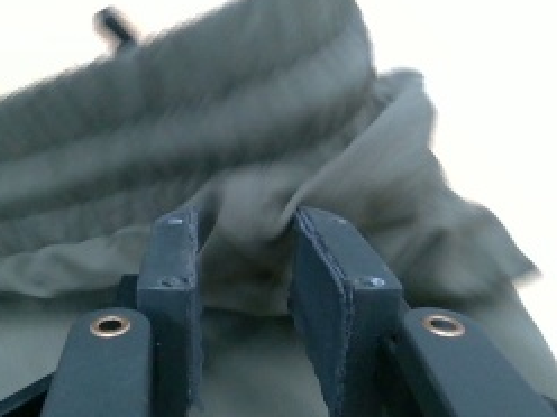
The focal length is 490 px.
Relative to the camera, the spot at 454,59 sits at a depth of 281 mm.
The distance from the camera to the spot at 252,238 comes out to 126 mm.
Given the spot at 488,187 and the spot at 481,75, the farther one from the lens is the spot at 481,75.
